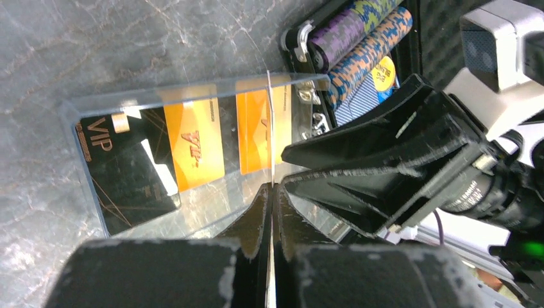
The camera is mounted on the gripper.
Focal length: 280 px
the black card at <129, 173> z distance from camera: 0.183 meters.
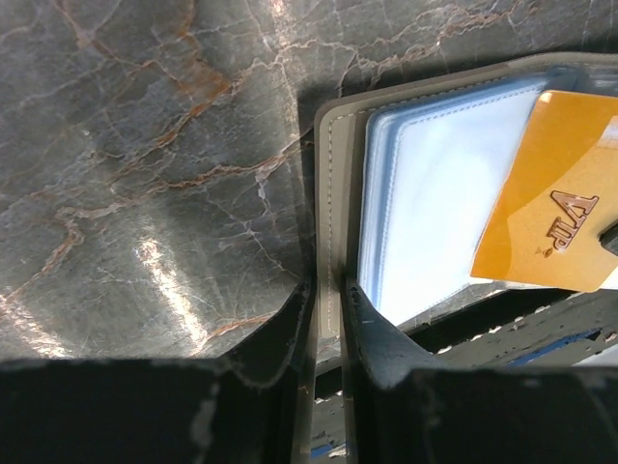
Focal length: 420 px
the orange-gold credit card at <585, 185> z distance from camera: 0.131 meters.
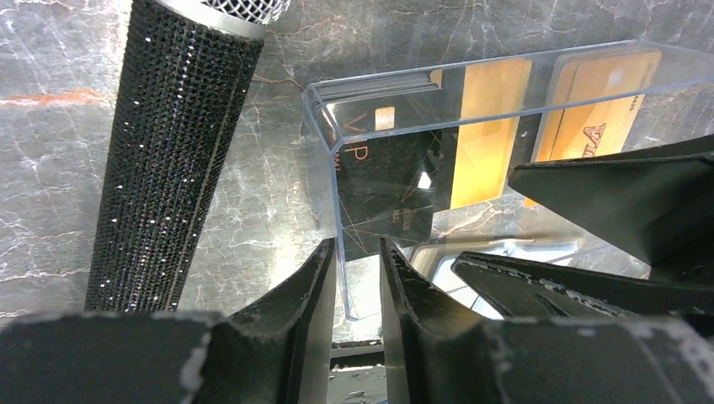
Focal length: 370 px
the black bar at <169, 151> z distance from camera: 0.121 meters.
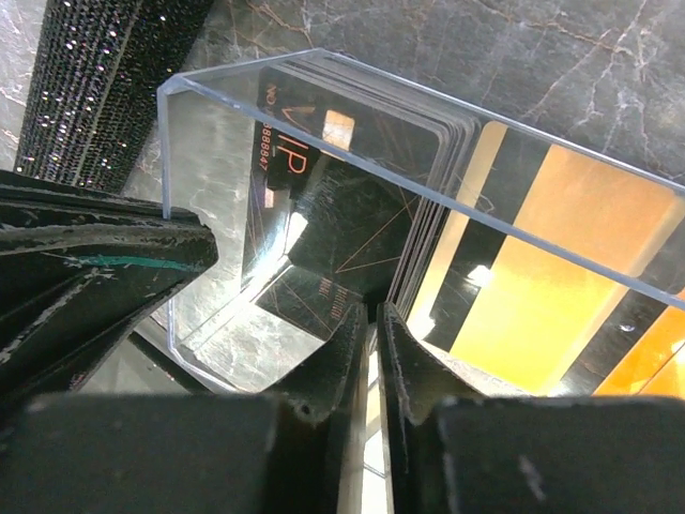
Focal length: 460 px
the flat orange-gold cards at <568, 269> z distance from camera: 0.137 meters.
